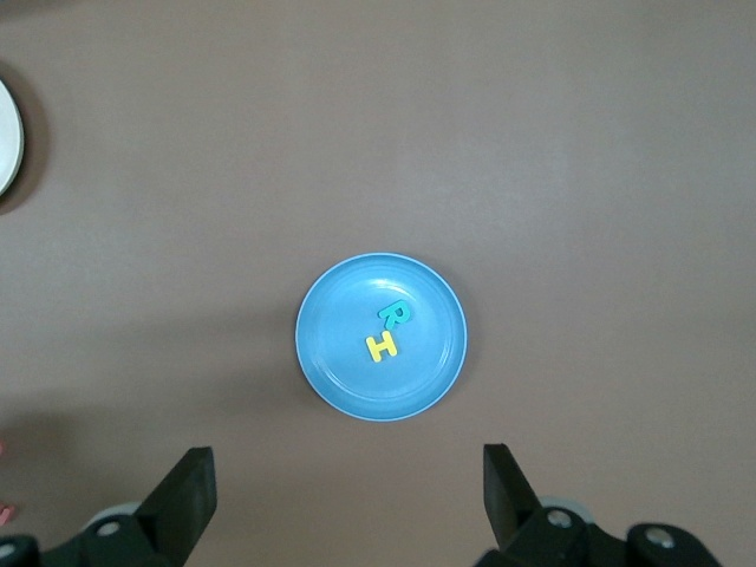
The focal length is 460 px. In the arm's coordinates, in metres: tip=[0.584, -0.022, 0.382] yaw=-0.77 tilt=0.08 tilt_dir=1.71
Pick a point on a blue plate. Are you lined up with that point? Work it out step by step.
Blue plate: at (343, 344)
Spot straight below the gripper: (387, 314)
Offset right in the picture: about -0.054 m
Offset up in the picture: about -0.036 m
Picture right, in the arm's axes = (cos(yaw), sin(yaw)) = (cos(-0.77), sin(-0.77)) = (0.718, -0.696)
Picture up, in the arm's axes = (-sin(yaw), cos(yaw)) = (0.696, 0.718)
Move = offset right * picture right + offset up * picture up = -0.054 * (0.718, -0.696) + (-0.036) * (0.696, 0.718) = (-0.064, 0.012) m
Goal = tip + move = (0.584, -0.022) + (-0.064, 0.012) = (0.520, -0.010) m
Length of the move = sqrt((-0.064)^2 + 0.012^2) = 0.065 m
Lined up (within 0.02 m)? 0.065 >= 0.02, so no
